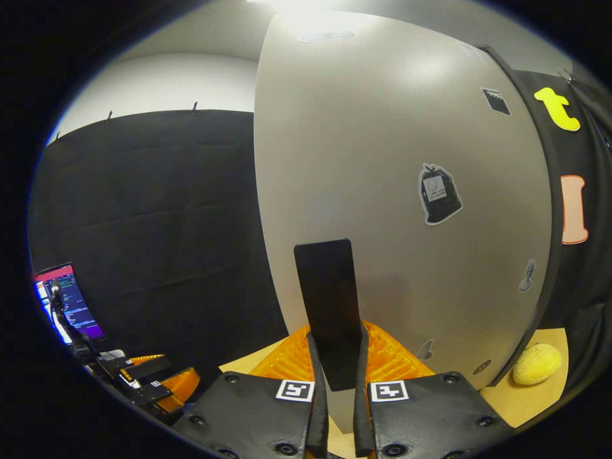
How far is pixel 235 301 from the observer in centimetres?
63.7

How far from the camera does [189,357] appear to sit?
54.0 cm

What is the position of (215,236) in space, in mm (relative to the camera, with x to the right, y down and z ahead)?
(-297, 23, 638)

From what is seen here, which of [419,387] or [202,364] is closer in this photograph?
[419,387]

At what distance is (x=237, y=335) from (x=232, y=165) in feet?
2.198

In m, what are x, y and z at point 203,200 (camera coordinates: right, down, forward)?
(-0.342, -0.109, 0.628)

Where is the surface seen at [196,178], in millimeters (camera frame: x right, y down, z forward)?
(-375, -192, 617)

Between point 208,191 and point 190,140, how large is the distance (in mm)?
231

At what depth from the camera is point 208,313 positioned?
591mm

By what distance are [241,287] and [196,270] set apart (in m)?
0.166

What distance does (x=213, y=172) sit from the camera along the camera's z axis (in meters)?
0.646

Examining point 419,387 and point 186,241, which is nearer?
point 419,387

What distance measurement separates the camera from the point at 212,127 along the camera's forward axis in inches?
24.87

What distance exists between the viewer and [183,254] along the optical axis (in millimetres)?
587

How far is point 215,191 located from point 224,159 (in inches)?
5.34

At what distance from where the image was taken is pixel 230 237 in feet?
2.172

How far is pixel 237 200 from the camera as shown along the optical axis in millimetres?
686

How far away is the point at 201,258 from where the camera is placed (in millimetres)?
607

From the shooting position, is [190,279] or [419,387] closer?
[419,387]

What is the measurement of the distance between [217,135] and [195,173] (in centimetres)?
17.8

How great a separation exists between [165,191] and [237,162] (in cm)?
28.0
